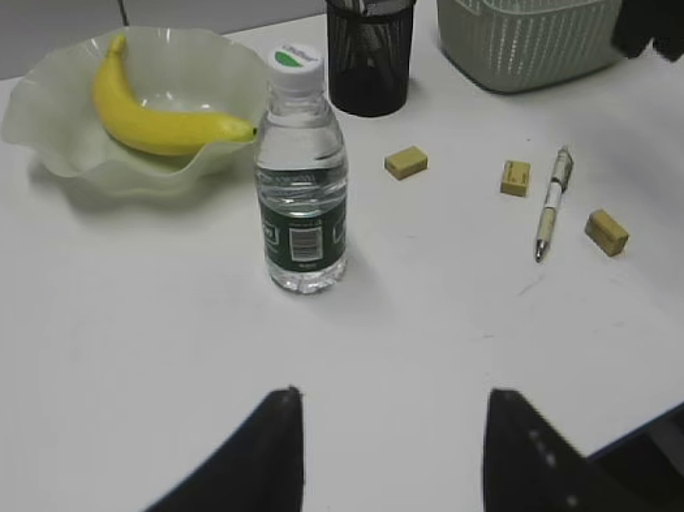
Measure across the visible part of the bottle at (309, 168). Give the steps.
Actual size ≈ 5.4 cm
Edge pixels: (256, 168), (347, 168)
Apparent size = 347 − 256 = 91 px
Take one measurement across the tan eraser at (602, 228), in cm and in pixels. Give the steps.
Actual size ≈ 3.4 cm
Edge pixels: (590, 216), (622, 248)
Apparent size = √((622 − 590)² + (248 − 216)²) = 45 px
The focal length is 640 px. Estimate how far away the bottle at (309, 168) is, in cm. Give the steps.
Distance from the camera = focal length × actual size / apparent size = 640 × 5.4 / 91 = 38.0 cm
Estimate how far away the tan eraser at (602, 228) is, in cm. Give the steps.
Distance from the camera = focal length × actual size / apparent size = 640 × 3.4 / 45 = 48.4 cm
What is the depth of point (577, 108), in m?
0.62
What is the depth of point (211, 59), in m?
0.58
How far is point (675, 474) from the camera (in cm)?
108.9
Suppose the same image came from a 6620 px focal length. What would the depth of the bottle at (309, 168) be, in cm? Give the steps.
Distance from the camera = focal length × actual size / apparent size = 6620 × 5.4 / 91 = 392.8 cm
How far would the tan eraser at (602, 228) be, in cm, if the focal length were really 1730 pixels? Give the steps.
Distance from the camera = focal length × actual size / apparent size = 1730 × 3.4 / 45 = 130.7 cm
